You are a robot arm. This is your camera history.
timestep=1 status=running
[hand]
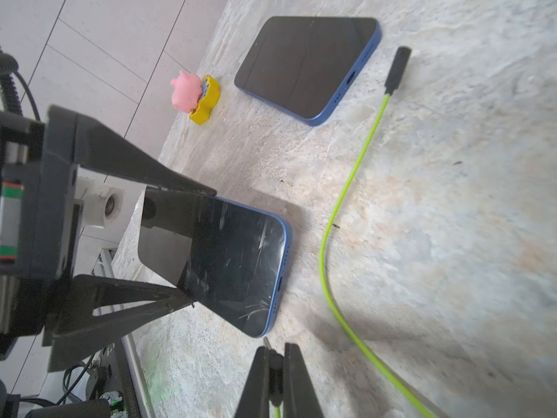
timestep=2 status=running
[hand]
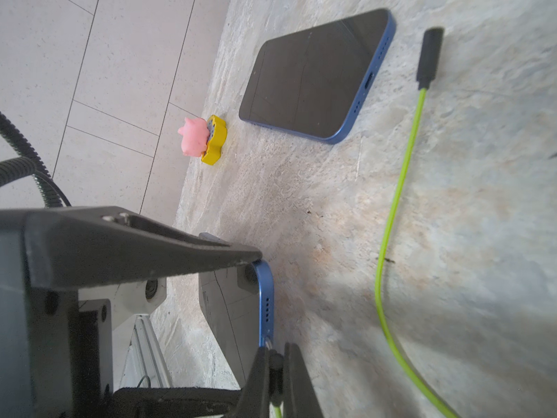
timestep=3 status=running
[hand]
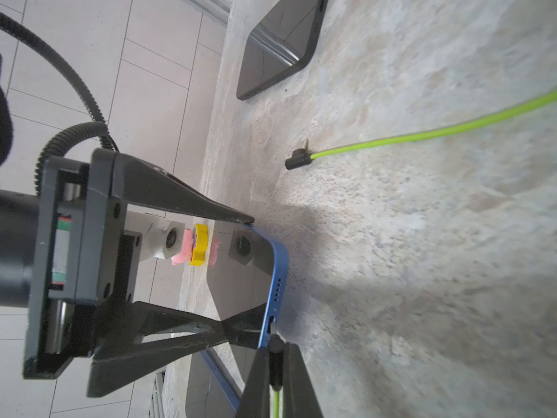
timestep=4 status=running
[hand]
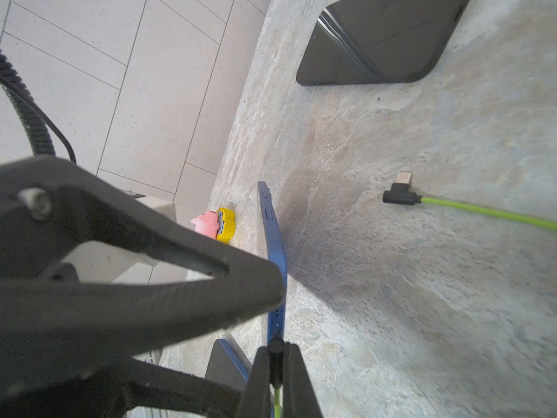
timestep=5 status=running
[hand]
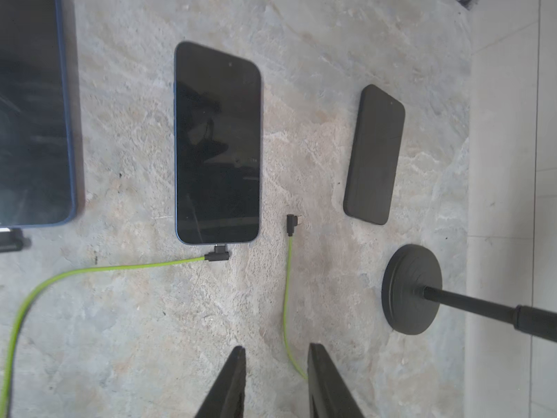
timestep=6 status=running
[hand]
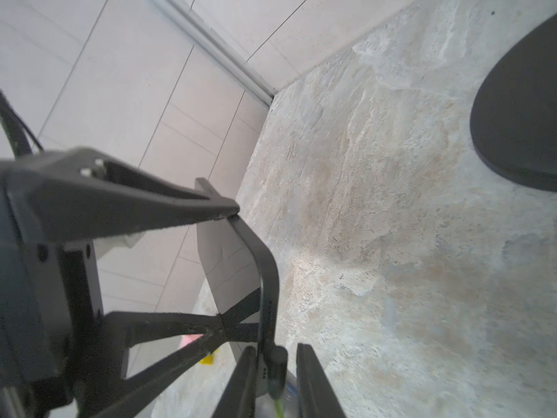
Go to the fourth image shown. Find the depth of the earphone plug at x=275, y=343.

Approximately 90 mm.

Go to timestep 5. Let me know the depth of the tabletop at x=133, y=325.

Approximately 171 mm.

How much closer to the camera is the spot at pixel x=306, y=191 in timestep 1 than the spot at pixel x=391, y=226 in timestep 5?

163 mm.

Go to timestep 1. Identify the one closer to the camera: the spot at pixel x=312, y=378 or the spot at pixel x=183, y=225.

The spot at pixel x=312, y=378.

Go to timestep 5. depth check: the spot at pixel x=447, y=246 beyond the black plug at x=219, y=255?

Yes.

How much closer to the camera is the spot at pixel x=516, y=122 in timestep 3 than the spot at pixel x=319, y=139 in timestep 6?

254 mm.

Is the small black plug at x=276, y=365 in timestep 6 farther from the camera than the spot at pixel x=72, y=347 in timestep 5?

No.

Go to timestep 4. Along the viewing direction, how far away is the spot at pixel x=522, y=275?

Approximately 97 mm.

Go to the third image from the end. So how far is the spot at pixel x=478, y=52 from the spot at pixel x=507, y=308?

Approximately 126 mm.

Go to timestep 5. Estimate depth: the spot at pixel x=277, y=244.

Approximately 234 mm.

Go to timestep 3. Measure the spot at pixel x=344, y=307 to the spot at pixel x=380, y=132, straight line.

Approximately 79 mm.

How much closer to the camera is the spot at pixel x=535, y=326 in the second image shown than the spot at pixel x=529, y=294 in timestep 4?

25 mm.

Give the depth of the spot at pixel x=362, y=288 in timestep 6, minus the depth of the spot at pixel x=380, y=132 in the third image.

82 mm.

